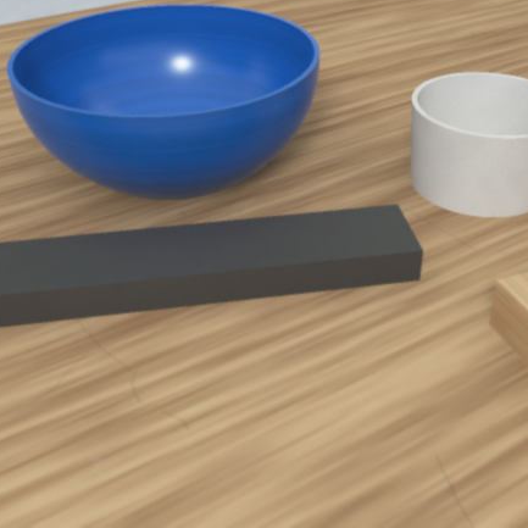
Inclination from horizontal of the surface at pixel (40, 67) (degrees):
80
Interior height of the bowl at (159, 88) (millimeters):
37
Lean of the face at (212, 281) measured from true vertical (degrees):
0
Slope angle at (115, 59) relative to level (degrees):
69
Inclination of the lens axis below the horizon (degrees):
36
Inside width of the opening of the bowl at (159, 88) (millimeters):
96
